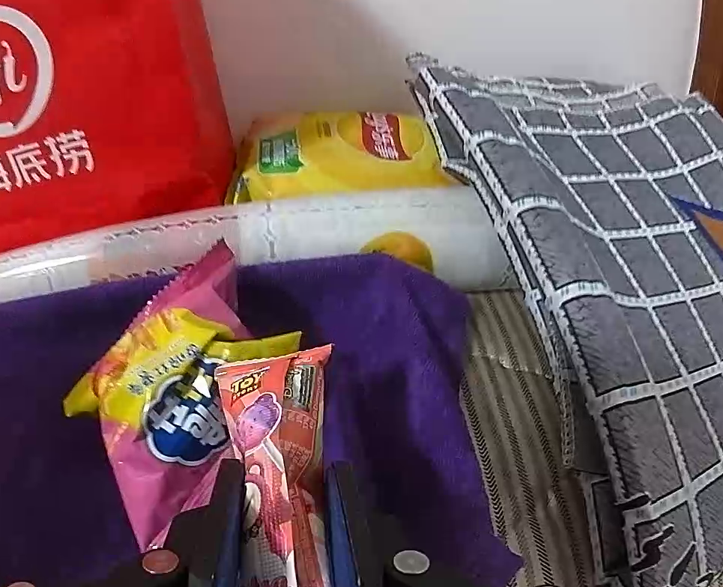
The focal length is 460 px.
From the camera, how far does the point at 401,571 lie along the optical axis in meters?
0.069

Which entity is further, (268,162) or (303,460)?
(268,162)

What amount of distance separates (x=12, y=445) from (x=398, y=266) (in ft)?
0.692

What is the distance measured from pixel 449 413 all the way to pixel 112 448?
122 mm

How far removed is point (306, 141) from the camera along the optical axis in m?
0.297

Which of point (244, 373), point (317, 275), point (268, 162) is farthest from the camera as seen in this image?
point (268, 162)

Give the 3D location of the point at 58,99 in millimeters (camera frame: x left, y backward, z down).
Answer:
(156, -195, -113)

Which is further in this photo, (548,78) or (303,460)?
(548,78)

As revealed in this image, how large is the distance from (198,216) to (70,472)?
141 millimetres

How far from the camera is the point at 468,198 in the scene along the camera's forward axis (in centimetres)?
24.6

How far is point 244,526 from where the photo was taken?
0.297ft

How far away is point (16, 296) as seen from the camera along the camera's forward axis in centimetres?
20.5

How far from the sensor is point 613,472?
0.139 metres

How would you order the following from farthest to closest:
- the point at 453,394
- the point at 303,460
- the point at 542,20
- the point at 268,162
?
the point at 542,20
the point at 268,162
the point at 453,394
the point at 303,460

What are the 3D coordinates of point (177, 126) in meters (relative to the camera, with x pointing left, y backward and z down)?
(0.094, -0.222, -0.092)

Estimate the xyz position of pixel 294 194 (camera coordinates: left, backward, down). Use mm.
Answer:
(37, -262, -58)

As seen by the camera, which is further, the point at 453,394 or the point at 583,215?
the point at 583,215

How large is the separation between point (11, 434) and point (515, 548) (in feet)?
0.796

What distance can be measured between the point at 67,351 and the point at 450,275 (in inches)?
8.13

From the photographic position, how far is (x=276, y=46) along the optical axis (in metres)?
0.309

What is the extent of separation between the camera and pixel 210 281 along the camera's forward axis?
178mm

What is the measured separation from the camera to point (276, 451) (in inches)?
3.96

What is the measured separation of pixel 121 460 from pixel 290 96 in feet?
0.965
